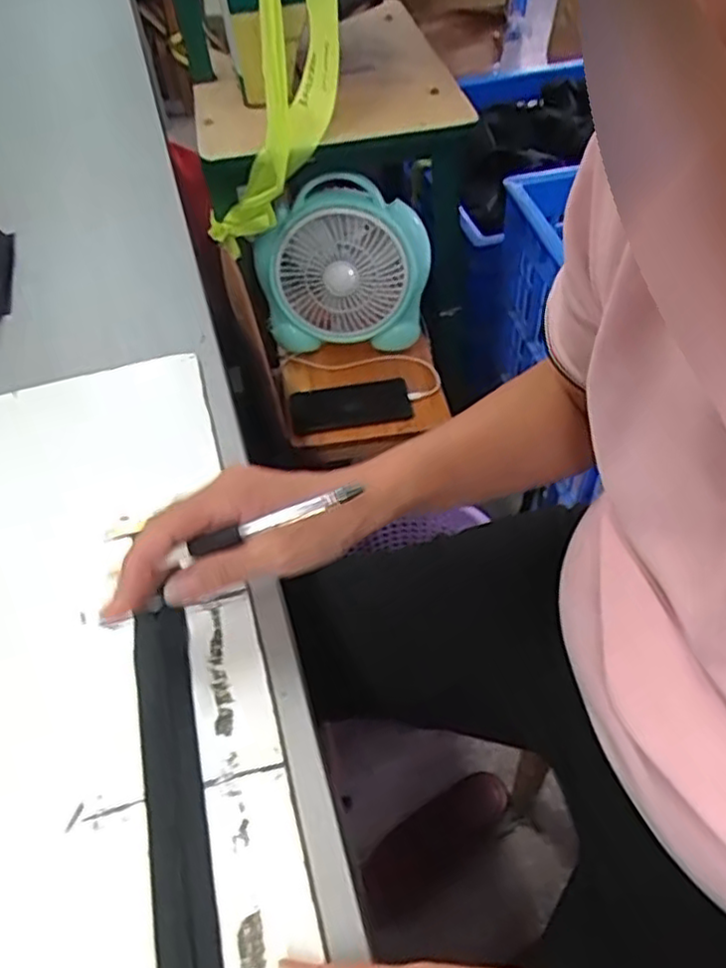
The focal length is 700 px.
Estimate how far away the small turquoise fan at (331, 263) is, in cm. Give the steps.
Opposite edges: (339, 171), (339, 344)
True size ≈ 25.0 cm
Apparent size = 344 − 171 = 173 px
Distance = focal length × true size / apparent size = 700 × 25.0 / 173 = 101.2 cm
